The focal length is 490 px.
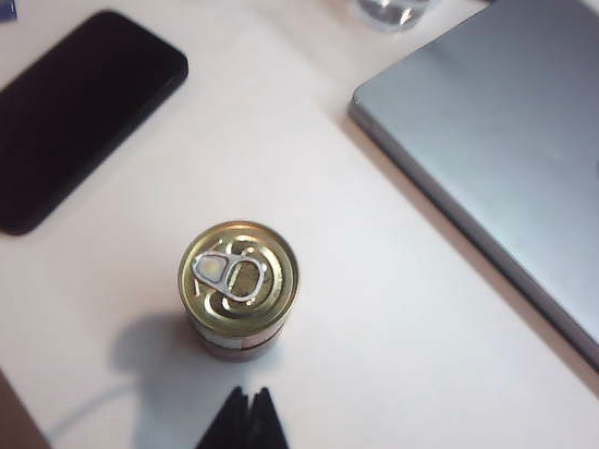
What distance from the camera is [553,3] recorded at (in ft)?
1.253

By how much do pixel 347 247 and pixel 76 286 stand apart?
0.518 feet

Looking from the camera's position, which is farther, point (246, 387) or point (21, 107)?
point (21, 107)

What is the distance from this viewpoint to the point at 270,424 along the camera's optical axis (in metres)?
0.089

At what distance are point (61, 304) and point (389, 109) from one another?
0.230 meters

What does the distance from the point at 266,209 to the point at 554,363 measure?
19.2 centimetres

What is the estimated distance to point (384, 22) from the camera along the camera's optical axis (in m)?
0.374

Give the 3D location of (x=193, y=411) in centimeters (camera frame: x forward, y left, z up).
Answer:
(25.9, 5.5, -9.7)

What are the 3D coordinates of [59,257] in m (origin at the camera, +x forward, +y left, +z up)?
(0.284, 0.137, -0.019)

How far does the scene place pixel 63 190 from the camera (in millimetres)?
293

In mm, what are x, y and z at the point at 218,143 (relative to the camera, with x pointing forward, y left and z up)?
(325, 53, 53)

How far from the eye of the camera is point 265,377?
0.270m

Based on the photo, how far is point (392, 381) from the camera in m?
0.276

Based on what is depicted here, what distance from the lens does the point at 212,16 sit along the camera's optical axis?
36.9 cm

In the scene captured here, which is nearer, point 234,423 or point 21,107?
point 234,423

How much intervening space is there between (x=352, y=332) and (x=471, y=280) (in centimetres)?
8.2

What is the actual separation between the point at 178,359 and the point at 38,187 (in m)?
0.129

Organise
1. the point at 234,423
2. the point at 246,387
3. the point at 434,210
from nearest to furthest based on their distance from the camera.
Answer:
the point at 234,423
the point at 246,387
the point at 434,210

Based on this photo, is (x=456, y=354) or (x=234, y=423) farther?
(x=456, y=354)

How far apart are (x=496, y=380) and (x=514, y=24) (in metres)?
0.257

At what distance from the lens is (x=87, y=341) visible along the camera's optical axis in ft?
0.877

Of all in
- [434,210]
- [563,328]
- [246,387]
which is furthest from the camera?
[434,210]

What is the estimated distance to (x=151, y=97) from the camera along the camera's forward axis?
1.053 ft
